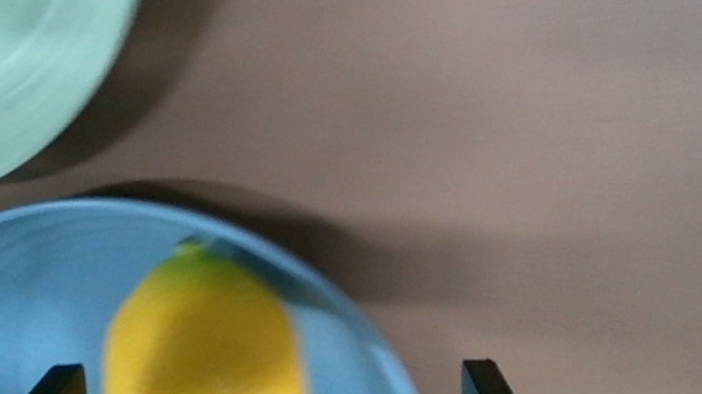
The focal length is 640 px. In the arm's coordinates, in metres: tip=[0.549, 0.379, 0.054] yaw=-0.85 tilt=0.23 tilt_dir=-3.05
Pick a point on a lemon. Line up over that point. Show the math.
Lemon: pixel (206, 391)
Where the gripper would land: (291, 320)
Error right in the image ≈ -0.019 m
Error up in the image ≈ -0.006 m
Image right, in the arm's axes = (cos(yaw), sin(yaw)) = (cos(-0.85), sin(-0.85)) = (0.660, -0.751)
Image up, in the arm's axes = (-sin(yaw), cos(yaw)) = (0.751, 0.660)
Move = error right * image right + error up * image up = -0.019 * (0.660, -0.751) + (-0.006) * (0.751, 0.660) = (-0.017, 0.010) m
Goal = tip + move = (0.549, 0.379) + (-0.017, 0.010) = (0.532, 0.389) m
Length of the move = sqrt((-0.017)^2 + 0.010^2) = 0.01972 m
Already lined up (within 0.02 m)? 0.01972 < 0.02, so yes
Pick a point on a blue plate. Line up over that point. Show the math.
Blue plate: pixel (20, 295)
Where the gripper would land: (291, 320)
Error right in the image ≈ -0.099 m
Error up in the image ≈ -0.011 m (measured parallel to the ground, though from here the point appears above the landing spot)
Image right, in the arm's axes = (cos(yaw), sin(yaw)) = (cos(-0.85), sin(-0.85)) = (0.660, -0.751)
Image up, in the arm's axes = (-sin(yaw), cos(yaw)) = (0.751, 0.660)
Move = error right * image right + error up * image up = -0.099 * (0.660, -0.751) + (-0.011) * (0.751, 0.660) = (-0.074, 0.067) m
Goal = tip + move = (0.549, 0.379) + (-0.074, 0.067) = (0.475, 0.446) m
Length of the move = sqrt((-0.074)^2 + 0.067^2) = 0.100 m
Already lined up (within 0.02 m)? 0.100 >= 0.02, so no
